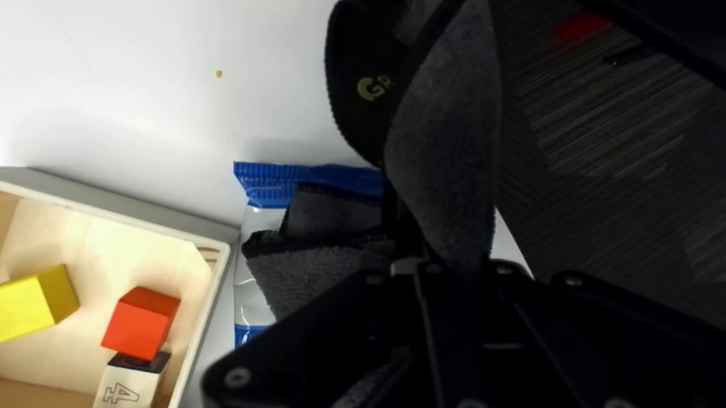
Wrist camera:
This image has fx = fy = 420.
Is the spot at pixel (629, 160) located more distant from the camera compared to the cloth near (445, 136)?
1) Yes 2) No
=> 1
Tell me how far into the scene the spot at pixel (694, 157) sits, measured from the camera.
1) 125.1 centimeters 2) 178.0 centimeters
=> 1
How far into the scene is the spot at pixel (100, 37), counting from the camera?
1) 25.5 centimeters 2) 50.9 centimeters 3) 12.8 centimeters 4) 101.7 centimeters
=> 1
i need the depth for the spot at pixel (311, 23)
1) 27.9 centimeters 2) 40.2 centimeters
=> 1
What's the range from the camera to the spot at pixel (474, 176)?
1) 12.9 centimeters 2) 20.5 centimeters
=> 1
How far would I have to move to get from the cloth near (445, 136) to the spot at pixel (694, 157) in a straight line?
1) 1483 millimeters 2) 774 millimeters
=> 1
